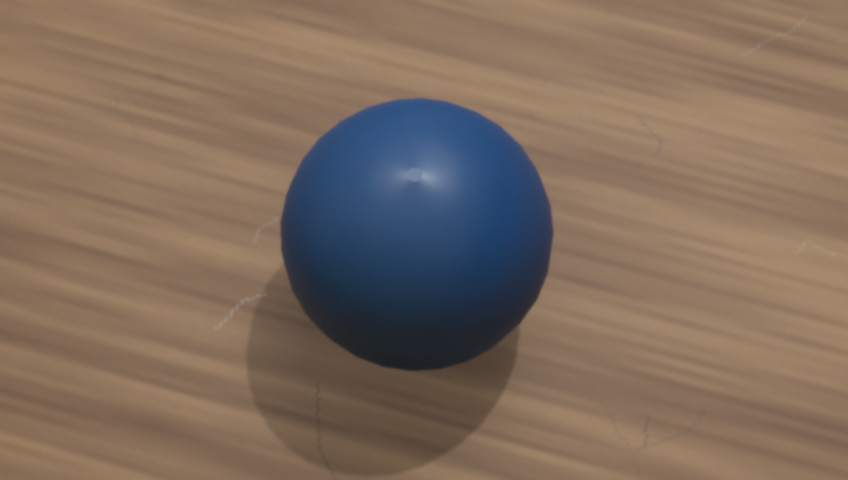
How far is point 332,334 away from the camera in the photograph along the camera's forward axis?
343mm

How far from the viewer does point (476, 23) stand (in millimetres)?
405

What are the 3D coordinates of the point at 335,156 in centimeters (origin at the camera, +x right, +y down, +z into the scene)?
(-1.8, -1.7, 33.4)

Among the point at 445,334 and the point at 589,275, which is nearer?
the point at 445,334

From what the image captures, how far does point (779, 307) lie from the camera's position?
375mm

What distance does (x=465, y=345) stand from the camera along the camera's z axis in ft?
1.11

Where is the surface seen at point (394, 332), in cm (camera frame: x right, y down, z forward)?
(-0.6, 1.8, 33.2)

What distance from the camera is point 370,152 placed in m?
0.33

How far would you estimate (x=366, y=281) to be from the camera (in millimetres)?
327

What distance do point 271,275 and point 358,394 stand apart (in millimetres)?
35

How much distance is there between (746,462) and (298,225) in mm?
110

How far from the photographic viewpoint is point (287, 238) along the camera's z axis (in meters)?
0.34

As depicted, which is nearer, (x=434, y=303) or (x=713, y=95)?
(x=434, y=303)

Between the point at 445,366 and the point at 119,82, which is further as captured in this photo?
the point at 119,82

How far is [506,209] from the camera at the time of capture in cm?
33.0

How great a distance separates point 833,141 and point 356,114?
0.389ft

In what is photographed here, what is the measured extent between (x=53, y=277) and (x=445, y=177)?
10.5 cm
